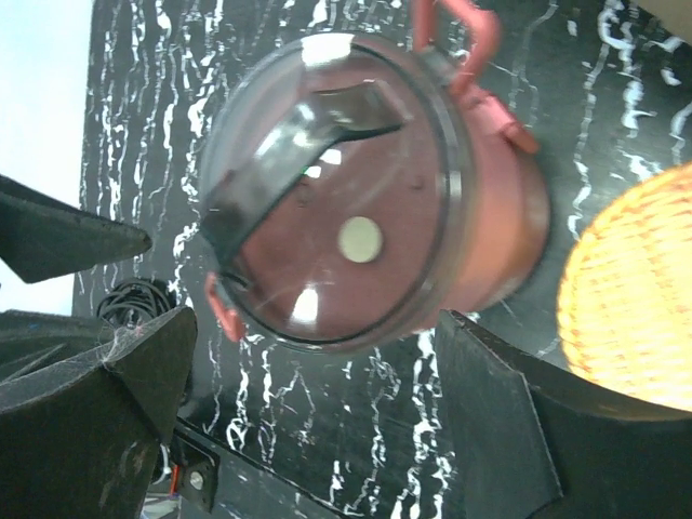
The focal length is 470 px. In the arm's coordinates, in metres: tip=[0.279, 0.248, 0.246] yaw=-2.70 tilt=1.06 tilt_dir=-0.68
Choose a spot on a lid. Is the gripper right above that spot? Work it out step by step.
Lid: at (368, 240)
Going straight down, the gripper lands at: (394, 309)
Gap right in the picture ≈ -0.013 m
Gap up in the picture ≈ 0.029 m
Picture right, in the arm's axes = (cos(yaw), sin(yaw)) = (cos(-2.70), sin(-2.70)) = (-0.904, -0.427)
Picture up, in the arm's axes = (-sin(yaw), cos(yaw)) = (0.427, -0.904)
Move = gap right × picture right + gap up × picture up = -0.013 × (-0.904, -0.427) + 0.029 × (0.427, -0.904) = (0.024, -0.021) m
Goal = tip + move = (0.279, 0.248) + (0.024, -0.021) = (0.303, 0.227) m
Length of the move = √(0.024² + (-0.021)²) = 0.032 m
Lined up (within 0.02 m)? 0.032 ≥ 0.02, so no
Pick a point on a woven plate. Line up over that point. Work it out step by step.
Woven plate: at (677, 292)
Going straight down, the gripper lands at: (394, 309)
Gap right in the picture ≈ 0.093 m
Gap up in the picture ≈ 0.003 m
Picture right, in the arm's axes = (cos(yaw), sin(yaw)) = (cos(-2.70), sin(-2.70)) = (-0.904, -0.427)
Picture up, in the arm's axes = (-sin(yaw), cos(yaw)) = (0.427, -0.904)
Move = gap right × picture right + gap up × picture up = 0.093 × (-0.904, -0.427) + 0.003 × (0.427, -0.904) = (-0.083, -0.042) m
Goal = tip + move = (0.279, 0.248) + (-0.083, -0.042) = (0.196, 0.206) m
Length of the move = √((-0.083)² + (-0.042)²) = 0.093 m
Lined up before the move (within 0.02 m)? 0.093 ≥ 0.02, so no
